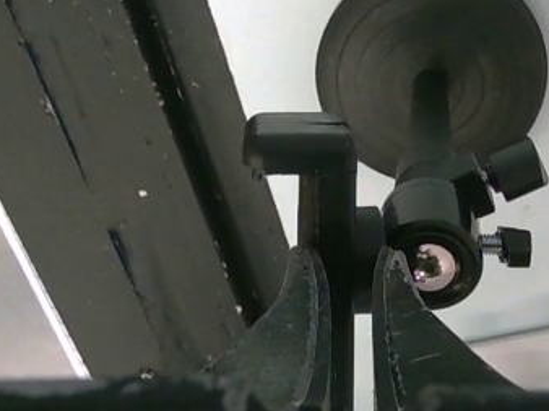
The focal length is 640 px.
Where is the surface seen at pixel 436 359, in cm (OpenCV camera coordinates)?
(2.1, 2.0, 8.0)

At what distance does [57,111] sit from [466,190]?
0.243 metres

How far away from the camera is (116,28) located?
33.2 centimetres

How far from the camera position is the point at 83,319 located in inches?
16.42

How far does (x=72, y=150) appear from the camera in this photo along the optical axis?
0.367 m

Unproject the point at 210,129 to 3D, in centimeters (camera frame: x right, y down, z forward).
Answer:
(-3.4, -4.1, 35.0)

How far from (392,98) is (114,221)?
0.586ft

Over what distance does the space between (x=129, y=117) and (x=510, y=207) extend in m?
0.211

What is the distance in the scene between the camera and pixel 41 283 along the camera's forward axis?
1.360 feet

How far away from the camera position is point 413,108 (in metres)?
0.272

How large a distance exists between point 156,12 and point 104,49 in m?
0.034

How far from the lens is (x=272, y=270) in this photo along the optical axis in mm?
380

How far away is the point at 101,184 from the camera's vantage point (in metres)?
0.373

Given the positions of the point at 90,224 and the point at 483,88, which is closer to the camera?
the point at 483,88

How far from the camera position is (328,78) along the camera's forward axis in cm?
31.0

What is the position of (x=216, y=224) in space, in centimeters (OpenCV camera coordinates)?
(-3.2, 1.1, 37.3)

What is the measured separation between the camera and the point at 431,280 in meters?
0.180

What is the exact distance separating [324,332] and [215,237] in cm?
28.5

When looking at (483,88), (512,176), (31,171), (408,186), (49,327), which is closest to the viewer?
(408,186)

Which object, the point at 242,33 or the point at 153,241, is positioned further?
the point at 153,241

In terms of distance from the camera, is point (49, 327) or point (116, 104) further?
point (49, 327)

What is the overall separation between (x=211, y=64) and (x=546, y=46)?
168 millimetres

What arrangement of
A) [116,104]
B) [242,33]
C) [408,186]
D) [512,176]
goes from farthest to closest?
[116,104] > [242,33] > [512,176] > [408,186]
